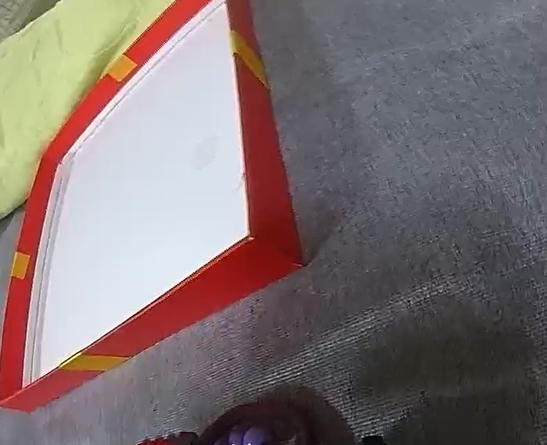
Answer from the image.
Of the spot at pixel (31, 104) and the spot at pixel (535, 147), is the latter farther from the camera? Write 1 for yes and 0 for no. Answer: 0
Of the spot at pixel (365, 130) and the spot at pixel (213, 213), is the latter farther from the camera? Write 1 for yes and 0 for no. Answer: 1
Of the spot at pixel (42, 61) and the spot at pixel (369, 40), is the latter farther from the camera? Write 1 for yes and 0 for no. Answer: 0
